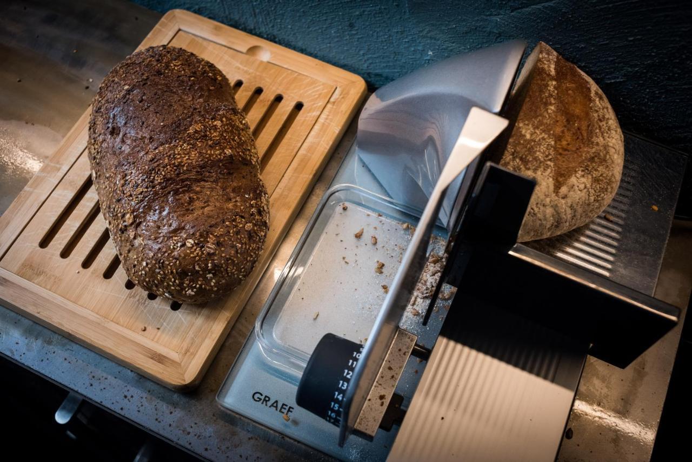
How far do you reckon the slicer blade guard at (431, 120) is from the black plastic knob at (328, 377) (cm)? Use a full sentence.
A string stretched from the slicer blade guard at (431, 120) to the black plastic knob at (328, 377) would measure 24.3 cm.
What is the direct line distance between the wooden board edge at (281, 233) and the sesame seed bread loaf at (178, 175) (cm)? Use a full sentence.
The wooden board edge at (281, 233) and the sesame seed bread loaf at (178, 175) sit about 13.9 cm from each other.
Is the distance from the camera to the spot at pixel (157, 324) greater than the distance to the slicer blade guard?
Yes
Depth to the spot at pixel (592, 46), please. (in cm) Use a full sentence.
The spot at pixel (592, 46) has a depth from the camera of 70.8 cm.
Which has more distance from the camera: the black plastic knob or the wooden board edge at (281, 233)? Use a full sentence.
Of the wooden board edge at (281, 233) and the black plastic knob, the one with the larger depth is the wooden board edge.
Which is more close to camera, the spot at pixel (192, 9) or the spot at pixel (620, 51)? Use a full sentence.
Between the spot at pixel (192, 9) and the spot at pixel (620, 51), the one that comes first in depth is the spot at pixel (620, 51).
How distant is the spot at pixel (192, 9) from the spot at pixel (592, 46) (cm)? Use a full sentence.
The actual distance between the spot at pixel (592, 46) and the spot at pixel (192, 9) is close to 51.7 cm.
